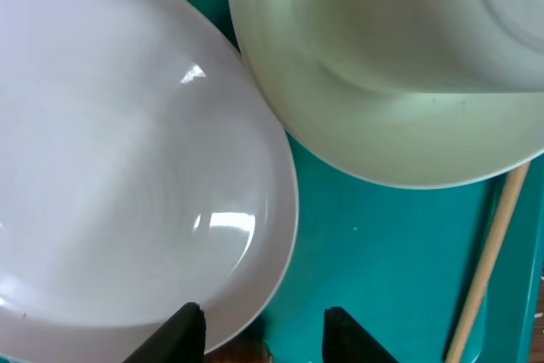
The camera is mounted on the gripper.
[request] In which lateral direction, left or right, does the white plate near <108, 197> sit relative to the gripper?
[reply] left
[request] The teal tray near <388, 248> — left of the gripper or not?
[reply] no
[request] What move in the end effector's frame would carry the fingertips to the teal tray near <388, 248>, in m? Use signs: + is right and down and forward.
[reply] (0.063, 0.029, 0.077)
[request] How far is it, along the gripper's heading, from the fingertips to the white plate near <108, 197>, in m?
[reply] 0.070
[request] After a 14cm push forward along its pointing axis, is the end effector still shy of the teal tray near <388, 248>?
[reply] no
